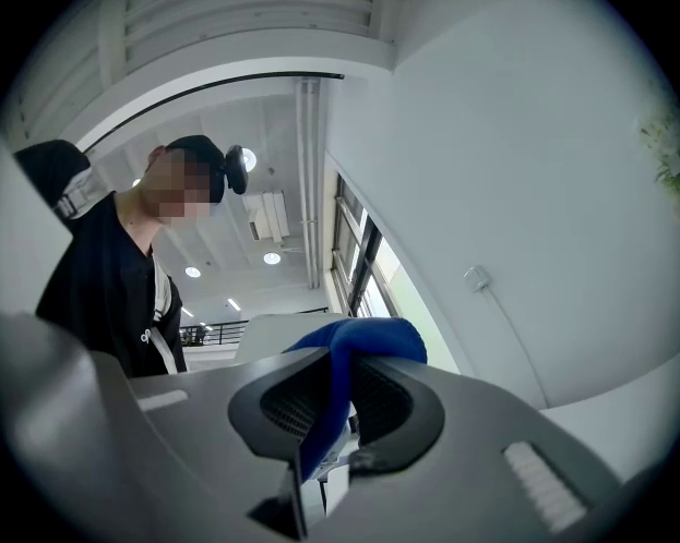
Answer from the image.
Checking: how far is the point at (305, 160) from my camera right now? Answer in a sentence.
The camera is 2.92 meters from the point at (305, 160).
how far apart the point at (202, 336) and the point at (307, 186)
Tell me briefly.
approx 6.07 meters
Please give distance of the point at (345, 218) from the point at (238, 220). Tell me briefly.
roughly 3.07 meters
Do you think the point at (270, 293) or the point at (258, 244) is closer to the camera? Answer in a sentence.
It looks like the point at (258, 244) is nearer.
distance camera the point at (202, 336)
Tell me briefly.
Around 4.72 meters.
